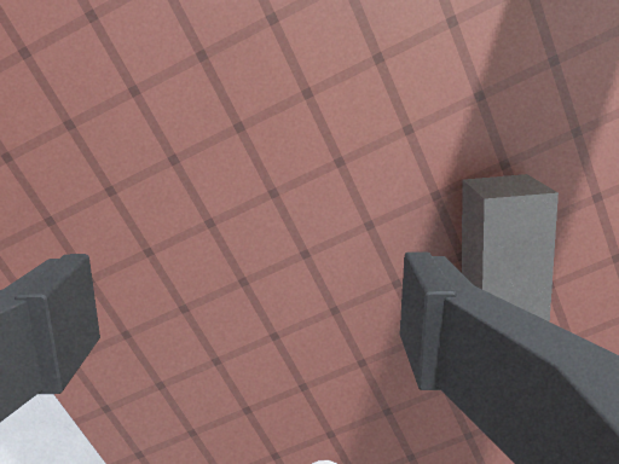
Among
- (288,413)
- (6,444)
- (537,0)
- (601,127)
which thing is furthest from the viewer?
(6,444)

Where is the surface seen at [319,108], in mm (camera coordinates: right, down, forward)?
(7, -78, 343)

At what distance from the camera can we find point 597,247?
1.228ft

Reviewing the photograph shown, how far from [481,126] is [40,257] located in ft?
1.018

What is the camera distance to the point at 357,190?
36.0cm

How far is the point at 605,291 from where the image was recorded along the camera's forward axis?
38.5 centimetres

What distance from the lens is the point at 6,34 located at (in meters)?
0.328

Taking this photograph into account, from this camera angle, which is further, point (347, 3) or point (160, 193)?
point (160, 193)

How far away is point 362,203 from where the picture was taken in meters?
0.363

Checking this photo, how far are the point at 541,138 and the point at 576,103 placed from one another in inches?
1.15

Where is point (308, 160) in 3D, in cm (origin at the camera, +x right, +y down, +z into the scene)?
(0.0, -4.7, 35.4)

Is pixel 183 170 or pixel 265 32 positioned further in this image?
pixel 183 170

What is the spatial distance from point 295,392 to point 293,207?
147 mm

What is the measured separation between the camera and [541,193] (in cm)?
31.3

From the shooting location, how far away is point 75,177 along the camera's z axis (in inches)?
14.06

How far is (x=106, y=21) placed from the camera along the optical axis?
0.326 meters

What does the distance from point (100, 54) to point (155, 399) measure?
0.822ft
